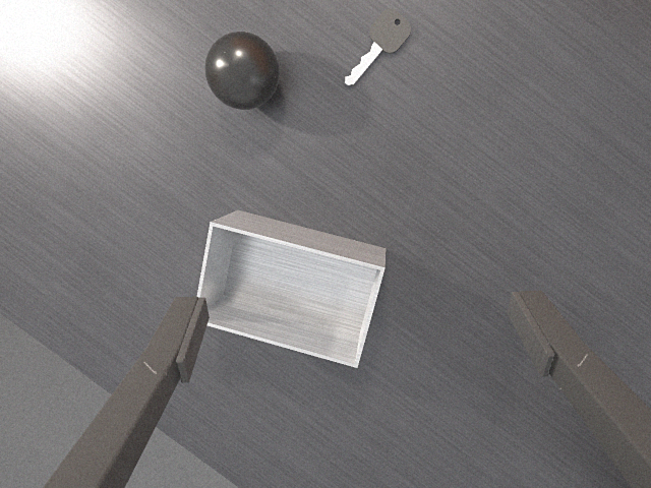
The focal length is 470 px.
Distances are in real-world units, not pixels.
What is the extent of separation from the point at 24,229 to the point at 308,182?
241 mm

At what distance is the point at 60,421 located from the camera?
1.559 m

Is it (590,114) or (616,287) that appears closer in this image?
(590,114)

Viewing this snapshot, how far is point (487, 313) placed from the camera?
348 millimetres

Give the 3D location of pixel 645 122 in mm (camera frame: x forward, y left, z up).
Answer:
(308, -211, 80)

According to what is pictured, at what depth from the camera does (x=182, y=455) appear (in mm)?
1522

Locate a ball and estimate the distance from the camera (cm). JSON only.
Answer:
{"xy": [242, 70], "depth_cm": 28.9}

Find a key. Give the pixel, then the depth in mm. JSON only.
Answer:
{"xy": [382, 41], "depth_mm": 316}

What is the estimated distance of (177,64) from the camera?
34.1cm

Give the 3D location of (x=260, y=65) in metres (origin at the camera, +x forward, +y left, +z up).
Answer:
(0.293, 0.040, 0.112)

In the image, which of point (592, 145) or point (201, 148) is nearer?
point (592, 145)

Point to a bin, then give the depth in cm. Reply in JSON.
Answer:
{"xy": [291, 285], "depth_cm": 36.1}

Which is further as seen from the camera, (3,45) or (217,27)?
(3,45)

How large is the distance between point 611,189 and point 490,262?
0.093 metres

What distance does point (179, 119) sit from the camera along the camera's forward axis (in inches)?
13.76

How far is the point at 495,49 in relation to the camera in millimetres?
311

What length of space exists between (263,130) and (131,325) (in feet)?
0.648

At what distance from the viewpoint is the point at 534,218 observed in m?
0.330

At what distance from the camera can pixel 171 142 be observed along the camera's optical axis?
1.162 ft

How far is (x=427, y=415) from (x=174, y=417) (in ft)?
0.704
